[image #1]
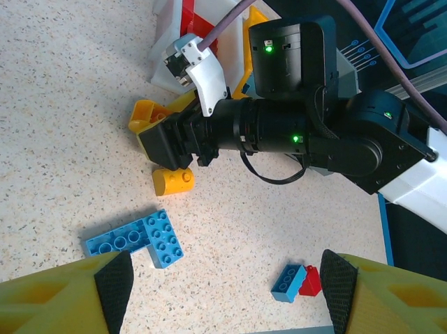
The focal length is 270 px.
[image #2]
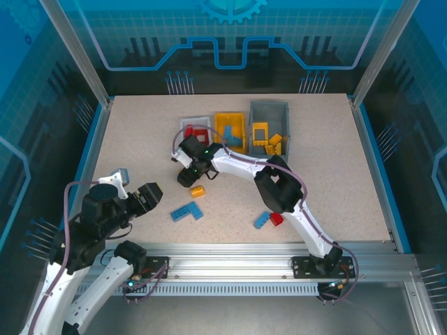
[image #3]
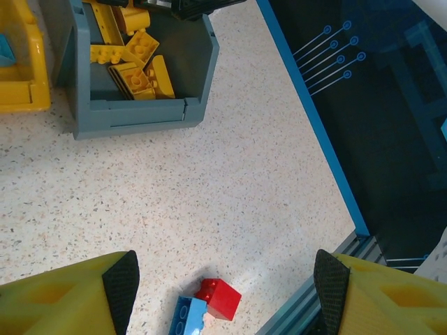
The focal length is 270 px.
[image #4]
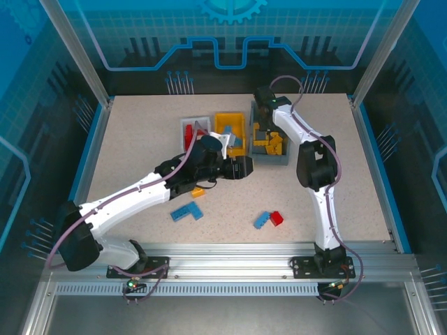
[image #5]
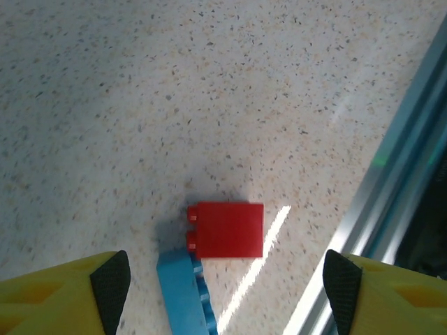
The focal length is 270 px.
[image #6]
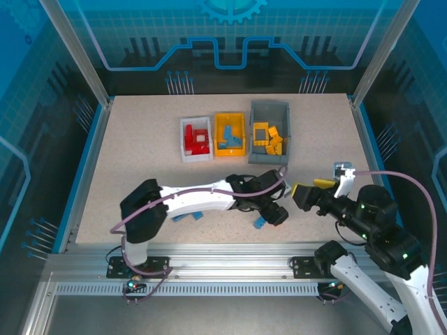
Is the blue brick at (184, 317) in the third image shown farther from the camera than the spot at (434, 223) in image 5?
yep

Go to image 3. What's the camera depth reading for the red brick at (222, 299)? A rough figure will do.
31 centimeters

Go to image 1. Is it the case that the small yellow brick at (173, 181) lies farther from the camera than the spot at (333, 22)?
yep

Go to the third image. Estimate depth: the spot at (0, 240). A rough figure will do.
23 centimeters

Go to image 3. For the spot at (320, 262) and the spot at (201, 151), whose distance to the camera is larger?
the spot at (201, 151)

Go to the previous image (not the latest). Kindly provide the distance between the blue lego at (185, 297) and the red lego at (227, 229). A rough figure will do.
4 centimeters

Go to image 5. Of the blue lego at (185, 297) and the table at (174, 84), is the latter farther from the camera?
yep

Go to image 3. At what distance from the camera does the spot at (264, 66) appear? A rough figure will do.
56 centimeters

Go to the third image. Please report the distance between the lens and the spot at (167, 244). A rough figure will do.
32 centimeters

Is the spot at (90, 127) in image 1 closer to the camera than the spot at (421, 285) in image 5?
nope

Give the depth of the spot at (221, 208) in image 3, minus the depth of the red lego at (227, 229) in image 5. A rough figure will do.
24 centimeters

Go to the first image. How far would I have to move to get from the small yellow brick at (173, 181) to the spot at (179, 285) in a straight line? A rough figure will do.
13 centimeters

